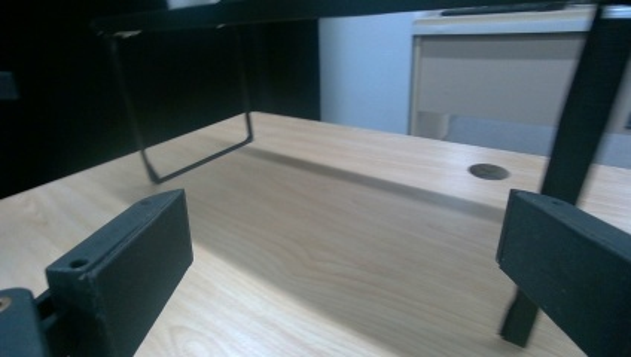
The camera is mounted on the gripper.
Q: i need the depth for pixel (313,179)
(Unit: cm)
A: about 54.8 centimeters
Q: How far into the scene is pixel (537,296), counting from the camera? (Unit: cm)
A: about 8.1 centimeters
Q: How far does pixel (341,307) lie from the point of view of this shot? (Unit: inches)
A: about 11.9 inches
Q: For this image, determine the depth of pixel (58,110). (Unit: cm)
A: about 95.1 centimeters
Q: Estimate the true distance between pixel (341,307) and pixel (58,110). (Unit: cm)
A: about 106.7 centimeters
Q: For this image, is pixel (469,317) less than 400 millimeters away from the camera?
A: yes
